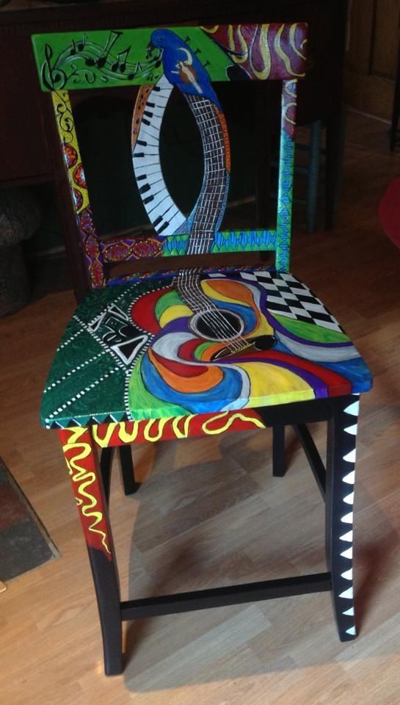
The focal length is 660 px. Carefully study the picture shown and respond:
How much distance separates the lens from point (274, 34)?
91cm

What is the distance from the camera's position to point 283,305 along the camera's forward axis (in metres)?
0.95

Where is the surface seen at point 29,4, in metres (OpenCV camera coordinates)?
(-0.41, -0.84, 1.60)

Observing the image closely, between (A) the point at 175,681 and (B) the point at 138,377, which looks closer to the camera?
(B) the point at 138,377

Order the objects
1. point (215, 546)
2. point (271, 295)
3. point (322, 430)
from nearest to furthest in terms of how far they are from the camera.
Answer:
point (271, 295) < point (215, 546) < point (322, 430)

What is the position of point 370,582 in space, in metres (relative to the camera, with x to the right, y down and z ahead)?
(0.29, 0.39, 1.13)

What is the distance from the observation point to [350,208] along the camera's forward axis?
8.07 ft

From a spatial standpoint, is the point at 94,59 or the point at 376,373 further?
the point at 376,373

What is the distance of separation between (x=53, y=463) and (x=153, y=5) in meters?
1.08

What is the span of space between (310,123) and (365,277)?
1.65 ft

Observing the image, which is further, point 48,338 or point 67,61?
point 48,338

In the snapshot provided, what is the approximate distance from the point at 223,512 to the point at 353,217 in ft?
4.82

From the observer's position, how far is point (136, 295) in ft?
3.30

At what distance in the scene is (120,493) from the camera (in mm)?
1338

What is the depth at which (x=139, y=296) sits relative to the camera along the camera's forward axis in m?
1.00

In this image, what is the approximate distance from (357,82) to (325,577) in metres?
3.16

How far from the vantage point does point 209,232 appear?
1.04 metres

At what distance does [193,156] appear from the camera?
2223 mm

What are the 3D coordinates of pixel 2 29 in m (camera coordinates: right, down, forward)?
(-0.43, -0.71, 1.45)

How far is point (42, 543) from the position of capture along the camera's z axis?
4.06 ft

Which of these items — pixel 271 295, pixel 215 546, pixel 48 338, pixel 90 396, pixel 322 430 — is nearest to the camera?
pixel 90 396

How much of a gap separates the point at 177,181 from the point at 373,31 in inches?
70.0

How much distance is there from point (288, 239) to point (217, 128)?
0.66 feet
